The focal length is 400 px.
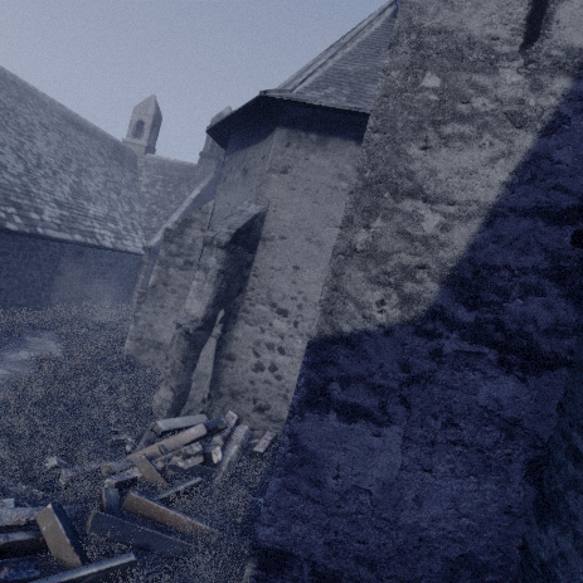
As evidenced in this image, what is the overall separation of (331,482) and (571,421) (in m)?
2.29

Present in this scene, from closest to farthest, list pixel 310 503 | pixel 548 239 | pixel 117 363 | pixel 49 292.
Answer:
1. pixel 548 239
2. pixel 310 503
3. pixel 117 363
4. pixel 49 292

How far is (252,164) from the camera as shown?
956 centimetres

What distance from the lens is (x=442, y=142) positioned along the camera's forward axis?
4.24 metres

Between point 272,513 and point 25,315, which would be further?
point 25,315

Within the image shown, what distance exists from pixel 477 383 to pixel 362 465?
1.42 metres

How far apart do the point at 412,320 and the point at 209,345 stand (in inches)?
202

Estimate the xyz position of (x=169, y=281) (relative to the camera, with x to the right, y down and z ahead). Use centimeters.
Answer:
(-350, -31, 1124)

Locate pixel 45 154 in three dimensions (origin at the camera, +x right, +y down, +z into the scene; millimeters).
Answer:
(-10036, -5616, 15504)

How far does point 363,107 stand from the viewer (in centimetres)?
796

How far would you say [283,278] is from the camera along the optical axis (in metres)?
8.74

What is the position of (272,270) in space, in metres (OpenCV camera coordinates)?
(-0.44, -0.49, 8.78)

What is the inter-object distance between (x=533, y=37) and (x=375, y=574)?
18.6ft

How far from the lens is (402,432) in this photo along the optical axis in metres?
4.25

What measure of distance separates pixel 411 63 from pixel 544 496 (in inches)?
175

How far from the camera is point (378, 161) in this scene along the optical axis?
434 cm

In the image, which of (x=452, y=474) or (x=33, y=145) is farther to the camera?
(x=33, y=145)

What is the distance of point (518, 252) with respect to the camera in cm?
412

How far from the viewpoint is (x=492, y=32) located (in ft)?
13.8

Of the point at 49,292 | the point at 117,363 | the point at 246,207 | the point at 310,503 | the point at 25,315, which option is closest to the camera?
the point at 310,503

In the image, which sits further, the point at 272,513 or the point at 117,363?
the point at 117,363

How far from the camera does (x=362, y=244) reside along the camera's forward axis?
435 centimetres

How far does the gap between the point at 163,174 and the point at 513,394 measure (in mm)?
24469
